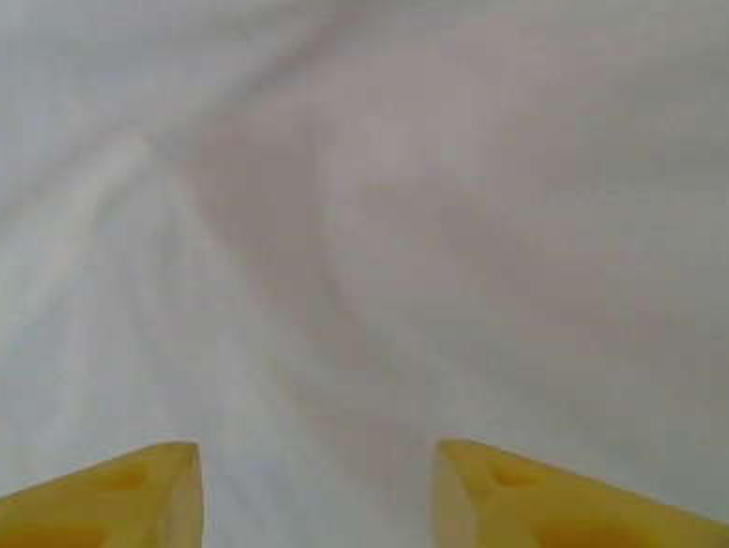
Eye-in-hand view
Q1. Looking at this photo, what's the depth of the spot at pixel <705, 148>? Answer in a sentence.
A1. The distance from the camera to the spot at pixel <705, 148> is 152 millimetres.

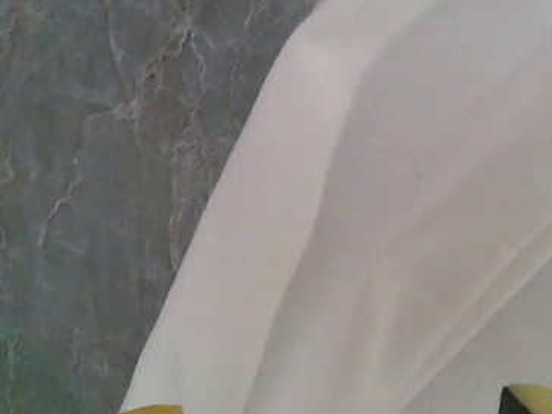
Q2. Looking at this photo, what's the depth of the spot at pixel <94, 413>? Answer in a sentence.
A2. The distance from the camera to the spot at pixel <94, 413> is 193 millimetres.

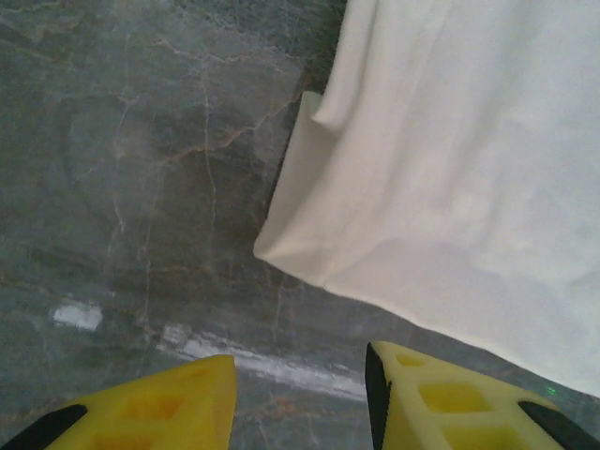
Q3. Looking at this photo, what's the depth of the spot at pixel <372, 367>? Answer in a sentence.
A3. The distance from the camera to the spot at pixel <372, 367> is 83 millimetres.

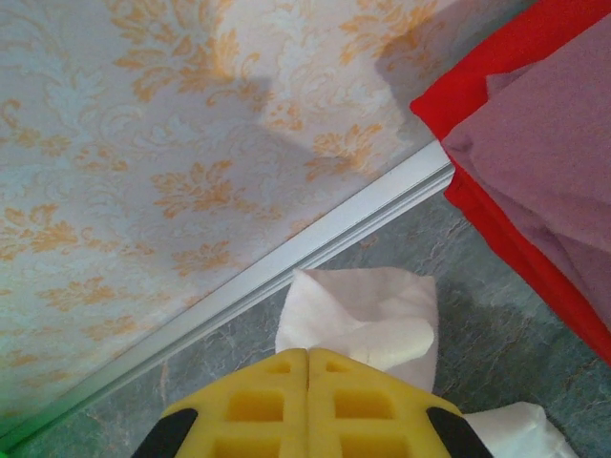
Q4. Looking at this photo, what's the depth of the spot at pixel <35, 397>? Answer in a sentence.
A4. The distance from the camera to the spot at pixel <35, 397> is 462 millimetres.

